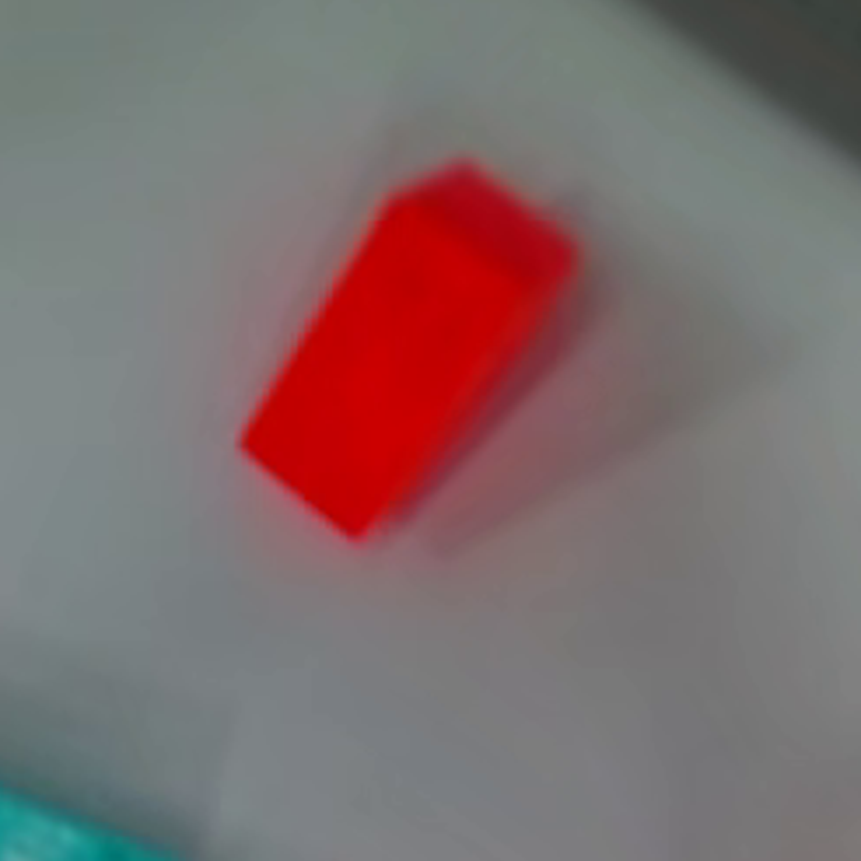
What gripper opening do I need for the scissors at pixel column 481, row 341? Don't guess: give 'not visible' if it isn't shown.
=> not visible
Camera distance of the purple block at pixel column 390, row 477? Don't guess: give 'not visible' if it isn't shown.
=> not visible
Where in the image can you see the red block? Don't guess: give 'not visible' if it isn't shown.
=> column 411, row 348
